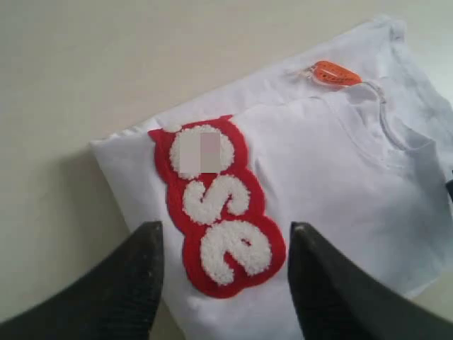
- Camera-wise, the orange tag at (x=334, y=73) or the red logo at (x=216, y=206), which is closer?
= red logo
